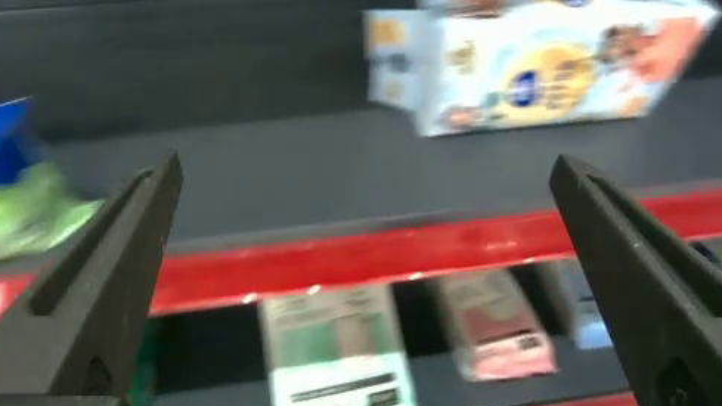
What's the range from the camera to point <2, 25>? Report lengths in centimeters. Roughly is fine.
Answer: 48 cm.
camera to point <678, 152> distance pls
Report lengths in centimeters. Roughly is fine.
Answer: 39 cm.
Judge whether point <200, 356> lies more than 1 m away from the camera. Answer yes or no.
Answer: No.
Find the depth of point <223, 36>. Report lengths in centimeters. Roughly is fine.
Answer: 53 cm.
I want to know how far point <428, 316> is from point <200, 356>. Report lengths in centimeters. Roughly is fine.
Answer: 34 cm.
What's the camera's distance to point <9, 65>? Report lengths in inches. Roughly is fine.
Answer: 20 in.
